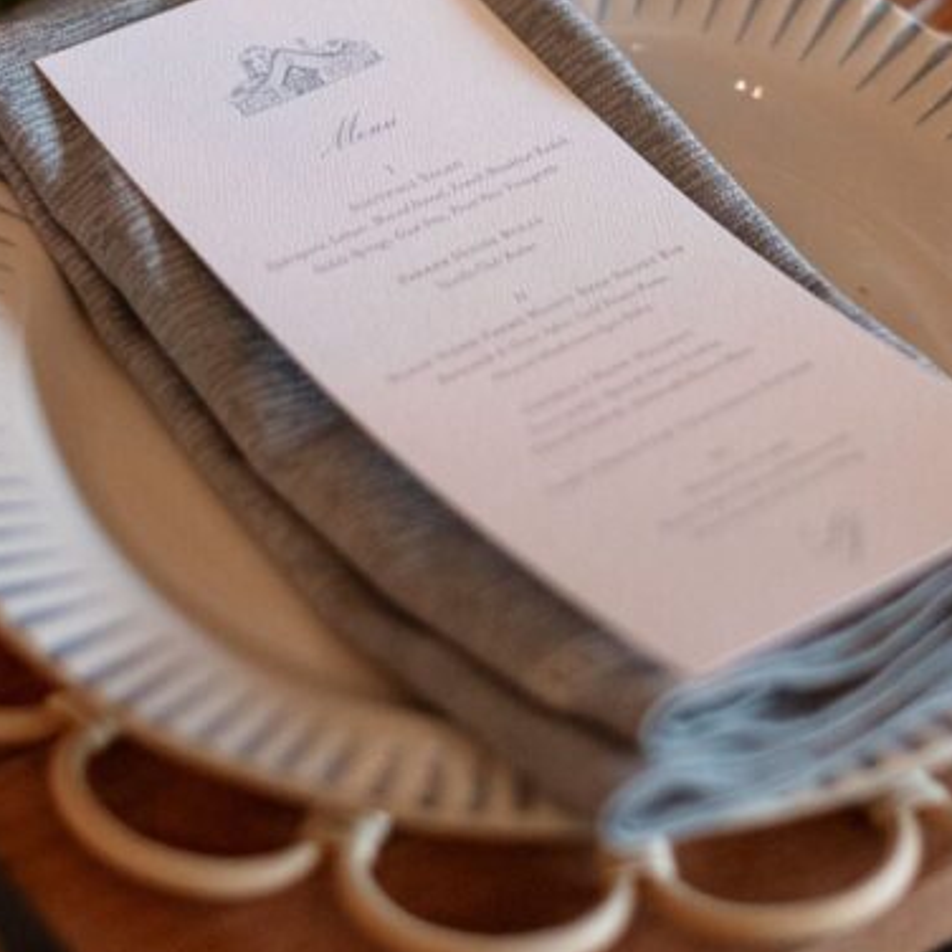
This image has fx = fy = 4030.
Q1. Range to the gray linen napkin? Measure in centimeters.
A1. About 77.1 centimeters

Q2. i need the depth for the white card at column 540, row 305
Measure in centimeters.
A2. About 82.6 centimeters

